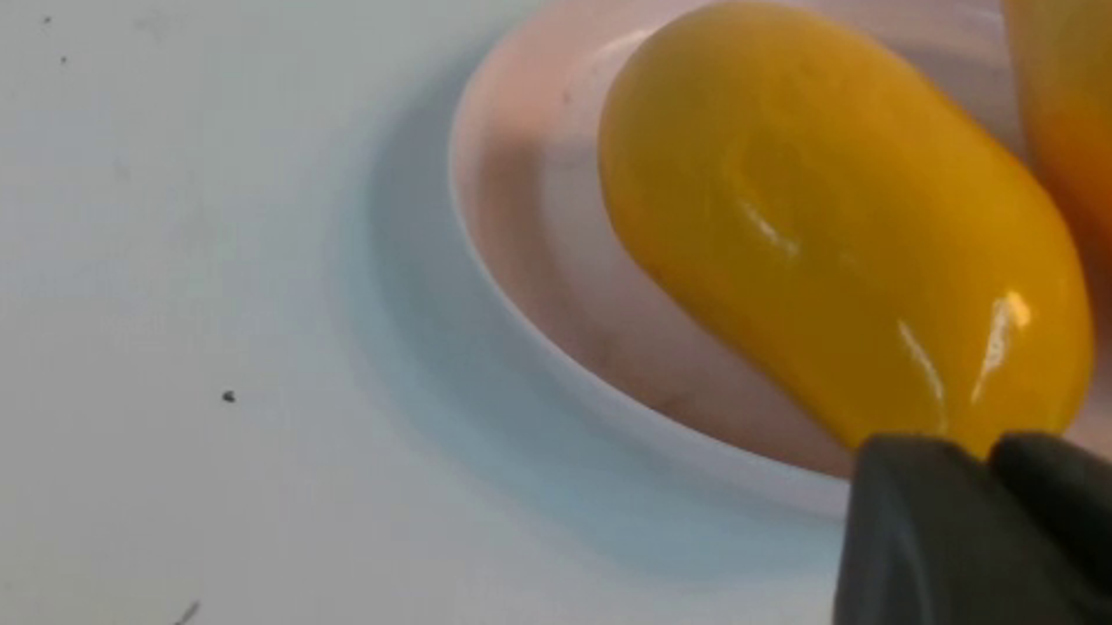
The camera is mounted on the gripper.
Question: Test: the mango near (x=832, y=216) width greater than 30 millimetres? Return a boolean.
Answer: True

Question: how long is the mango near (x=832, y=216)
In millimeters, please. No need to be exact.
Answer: 107 millimetres

